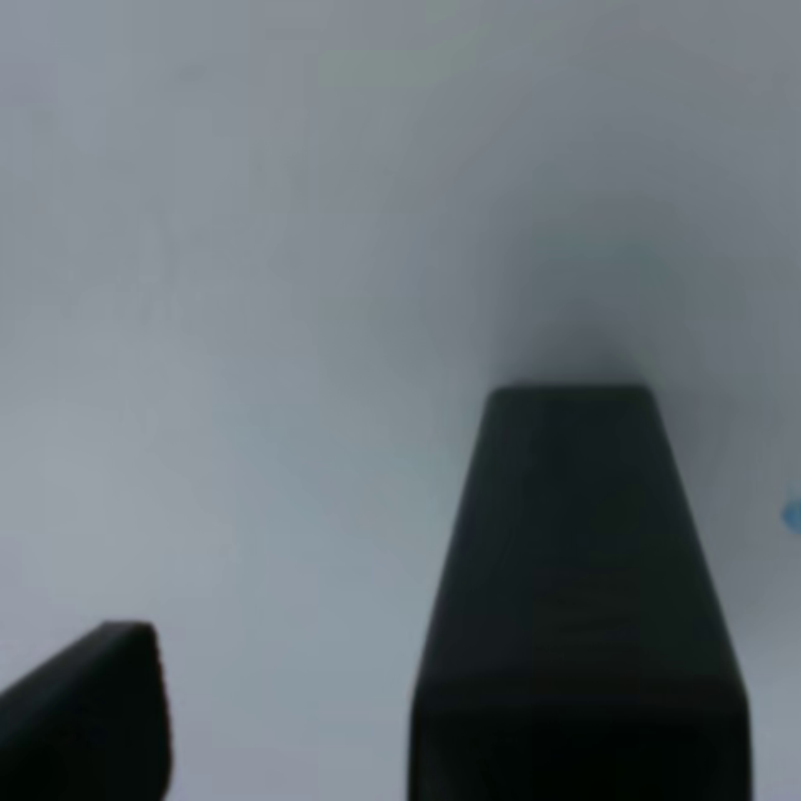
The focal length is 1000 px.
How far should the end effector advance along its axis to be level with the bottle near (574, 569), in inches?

~0.2 inches

